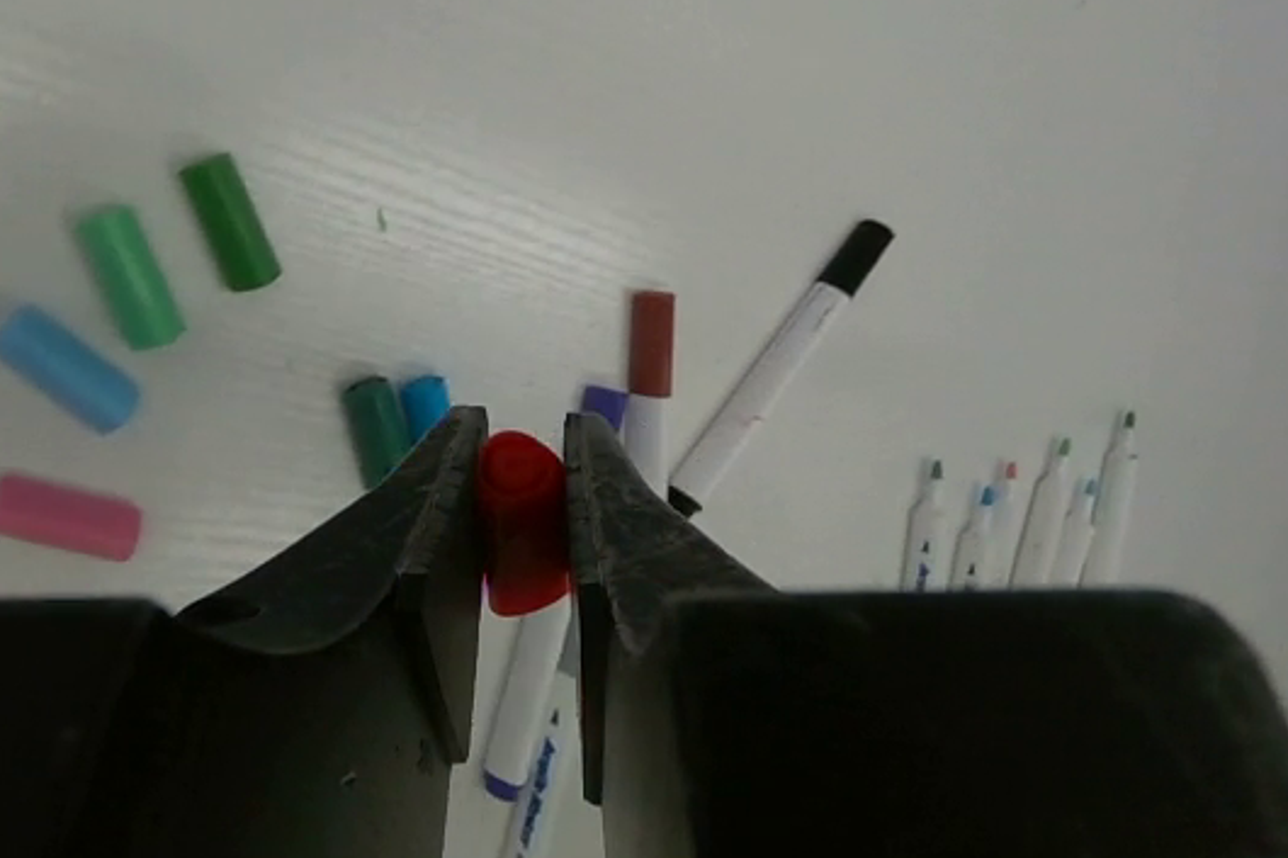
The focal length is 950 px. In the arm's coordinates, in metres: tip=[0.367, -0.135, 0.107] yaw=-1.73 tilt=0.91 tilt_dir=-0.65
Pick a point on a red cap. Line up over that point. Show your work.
Red cap: pixel (521, 480)
Spot straight below the gripper: (329, 352)
Error right in the image: about -0.013 m (as if seen from straight overhead; perspective puts the point's pixel right of the landing spot)
Error up in the image: about -0.001 m
Image right, in the arm's axes = (cos(yaw), sin(yaw)) = (cos(-1.73), sin(-1.73)) = (-0.159, -0.987)
Image up, in the arm's axes = (-sin(yaw), cos(yaw)) = (0.987, -0.159)
Move = error right * image right + error up * image up = -0.013 * (-0.159, -0.987) + (-0.001) * (0.987, -0.159) = (0.001, 0.013) m
Goal = tip + move = (0.367, -0.135) + (0.001, 0.013) = (0.368, -0.122) m
Distance to move = sqrt(0.001^2 + 0.013^2) = 0.013 m
Already lined up (within 0.02 m)? 0.013 < 0.02, so yes
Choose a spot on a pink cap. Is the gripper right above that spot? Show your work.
Pink cap: pixel (25, 506)
Spot straight below the gripper: (329, 352)
Error right in the image: about -0.068 m
Error up in the image: about -0.027 m
Image right, in the arm's axes = (cos(yaw), sin(yaw)) = (cos(-1.73), sin(-1.73)) = (-0.159, -0.987)
Image up, in the arm's axes = (-sin(yaw), cos(yaw)) = (0.987, -0.159)
Move = error right * image right + error up * image up = -0.068 * (-0.159, -0.987) + (-0.027) * (0.987, -0.159) = (-0.016, 0.071) m
Goal = tip + move = (0.367, -0.135) + (-0.016, 0.071) = (0.351, -0.064) m
Distance to move = sqrt((-0.016)^2 + 0.071^2) = 0.073 m
Lined up (within 0.02 m)? 0.073 >= 0.02, so no
